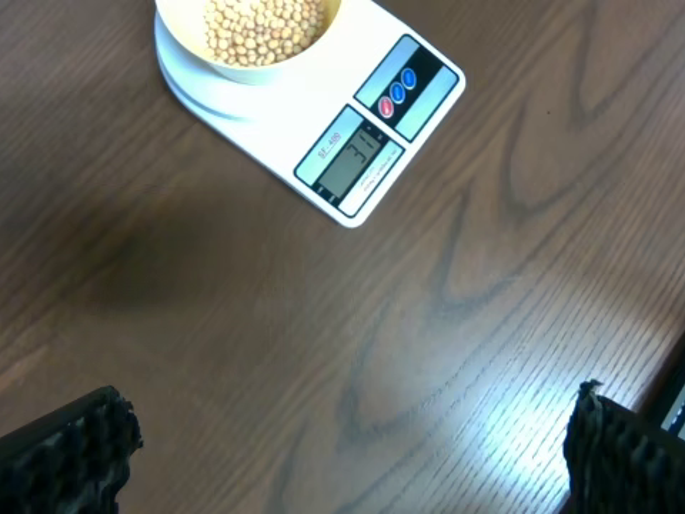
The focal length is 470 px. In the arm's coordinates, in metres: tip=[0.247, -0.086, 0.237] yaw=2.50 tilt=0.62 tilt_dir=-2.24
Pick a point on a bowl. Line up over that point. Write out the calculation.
Bowl: at (187, 36)
Spot straight below the gripper: (346, 360)
Offset right in the picture ≈ -0.107 m
Offset up in the picture ≈ 0.208 m
Picture right, in the arm's axes = (cos(yaw), sin(yaw)) = (cos(2.50), sin(2.50)) = (-0.801, 0.598)
Picture up, in the arm's axes = (-sin(yaw), cos(yaw)) = (-0.598, -0.801)
Move = offset right · picture right + offset up · picture up = -0.107 · (-0.801, 0.598) + 0.208 · (-0.598, -0.801) = (-0.039, -0.231) m
Target = tip + move = (0.247, -0.086) + (-0.039, -0.231) = (0.208, -0.317) m
Distance to move = √((-0.039)² + (-0.231)²) = 0.234 m
Lined up before moving (within 0.02 m)? 0.234 ≥ 0.02, so no
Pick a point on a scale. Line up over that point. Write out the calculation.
Scale: at (333, 126)
Spot straight below the gripper: (346, 360)
Offset right in the picture ≈ -0.012 m
Offset up in the picture ≈ 0.170 m
Picture right, in the arm's axes = (cos(yaw), sin(yaw)) = (cos(2.50), sin(2.50)) = (-0.801, 0.598)
Picture up, in the arm's axes = (-sin(yaw), cos(yaw)) = (-0.598, -0.801)
Move = offset right · picture right + offset up · picture up = -0.012 · (-0.801, 0.598) + 0.170 · (-0.598, -0.801) = (-0.092, -0.143) m
Target = tip + move = (0.247, -0.086) + (-0.092, -0.143) = (0.155, -0.229) m
Distance to move = √((-0.092)² + (-0.143)²) = 0.170 m
Lined up before moving (within 0.02 m)? 0.170 ≥ 0.02, so no
